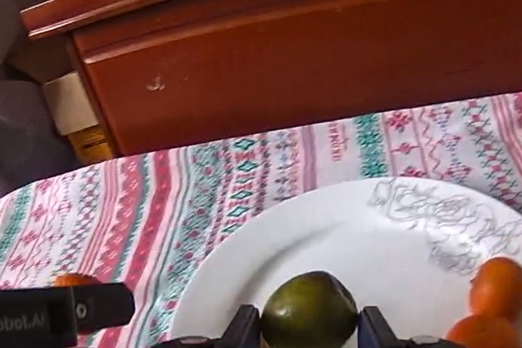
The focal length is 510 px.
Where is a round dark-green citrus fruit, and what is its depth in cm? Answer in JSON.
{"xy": [309, 316], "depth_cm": 14.2}
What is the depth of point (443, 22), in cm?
34.2
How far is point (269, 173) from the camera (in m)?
0.376
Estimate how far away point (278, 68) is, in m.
0.378
